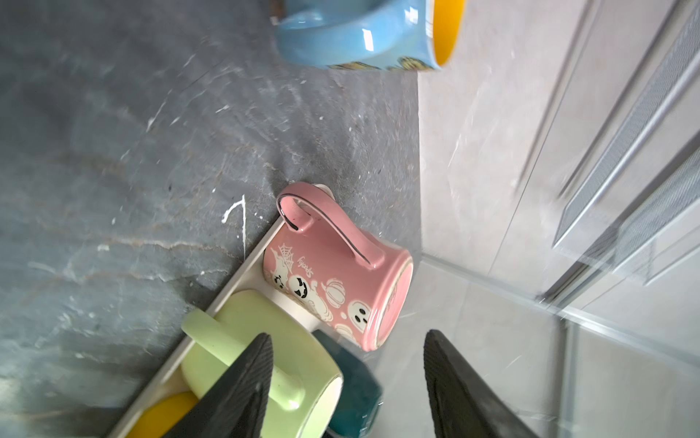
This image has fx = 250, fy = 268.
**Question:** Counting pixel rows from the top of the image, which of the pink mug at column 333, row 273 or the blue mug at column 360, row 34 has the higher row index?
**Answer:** the pink mug

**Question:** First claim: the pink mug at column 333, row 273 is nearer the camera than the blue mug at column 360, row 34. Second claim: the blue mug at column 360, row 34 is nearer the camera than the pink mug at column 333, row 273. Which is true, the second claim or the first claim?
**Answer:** the second claim

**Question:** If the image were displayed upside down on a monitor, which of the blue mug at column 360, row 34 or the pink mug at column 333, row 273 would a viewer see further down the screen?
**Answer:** the blue mug

